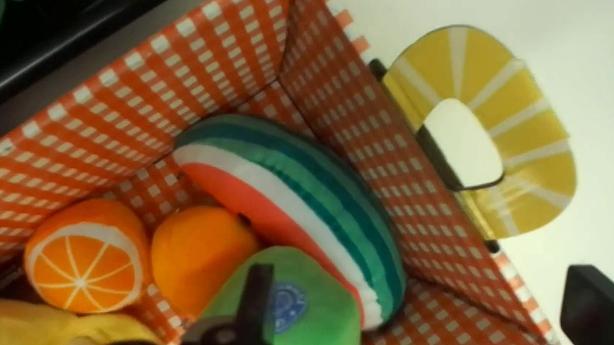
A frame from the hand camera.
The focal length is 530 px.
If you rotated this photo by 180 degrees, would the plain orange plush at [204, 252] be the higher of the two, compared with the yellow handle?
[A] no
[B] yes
B
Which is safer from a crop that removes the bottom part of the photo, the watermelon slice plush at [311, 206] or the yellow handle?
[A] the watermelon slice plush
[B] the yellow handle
B
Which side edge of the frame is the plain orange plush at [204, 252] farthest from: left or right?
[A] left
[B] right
B
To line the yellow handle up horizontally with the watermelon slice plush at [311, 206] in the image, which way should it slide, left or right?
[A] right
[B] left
B
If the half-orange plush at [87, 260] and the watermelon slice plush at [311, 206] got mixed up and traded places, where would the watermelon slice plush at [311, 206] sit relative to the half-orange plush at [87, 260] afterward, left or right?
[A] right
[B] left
B
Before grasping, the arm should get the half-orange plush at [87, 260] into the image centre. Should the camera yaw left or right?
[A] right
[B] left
B
